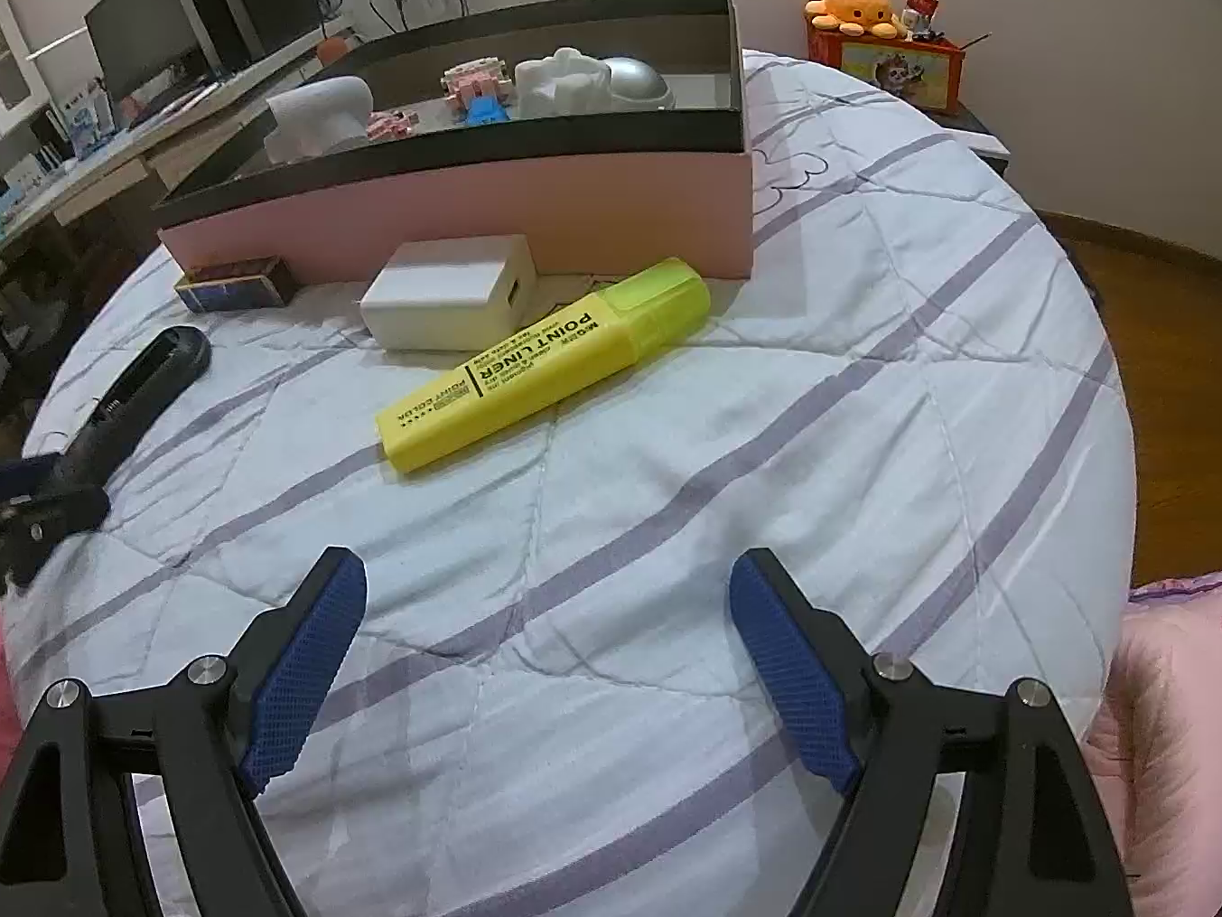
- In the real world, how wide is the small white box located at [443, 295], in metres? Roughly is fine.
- Around 0.06 metres across.
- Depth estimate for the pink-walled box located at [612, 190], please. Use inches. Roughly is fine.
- It's about 6 inches away.
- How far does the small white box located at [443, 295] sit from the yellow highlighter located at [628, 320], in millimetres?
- About 59 millimetres, straight-line.
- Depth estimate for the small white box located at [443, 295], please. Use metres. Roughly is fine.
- I'd say 0.17 metres.
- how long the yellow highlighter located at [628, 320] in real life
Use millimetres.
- Looks like 102 millimetres.
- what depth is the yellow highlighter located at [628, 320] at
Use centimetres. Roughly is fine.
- I'd say 15 centimetres.
